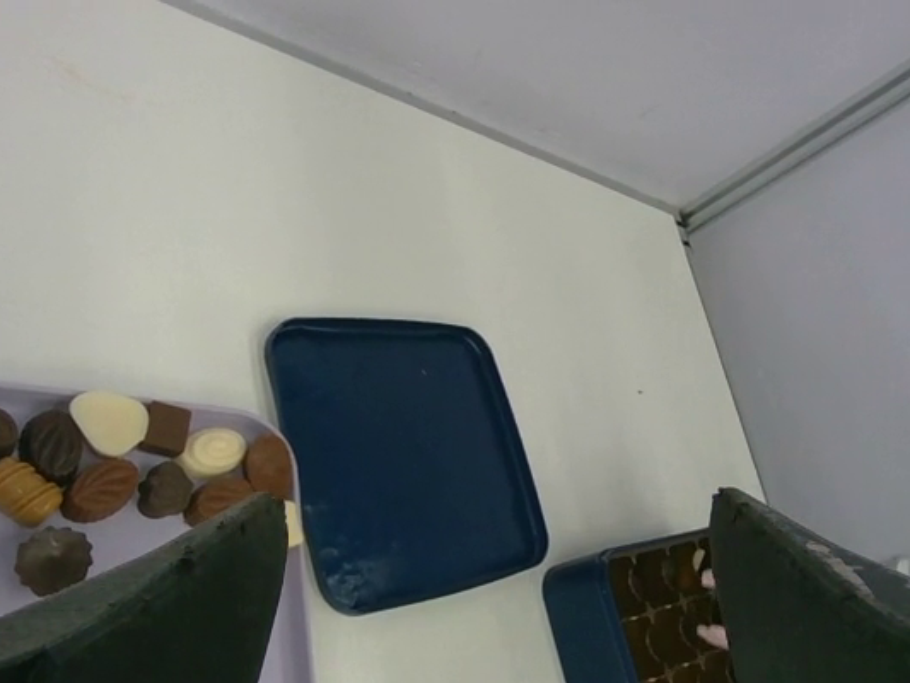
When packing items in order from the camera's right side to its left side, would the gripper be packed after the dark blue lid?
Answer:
no
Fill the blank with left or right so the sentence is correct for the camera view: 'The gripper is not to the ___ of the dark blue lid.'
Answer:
left
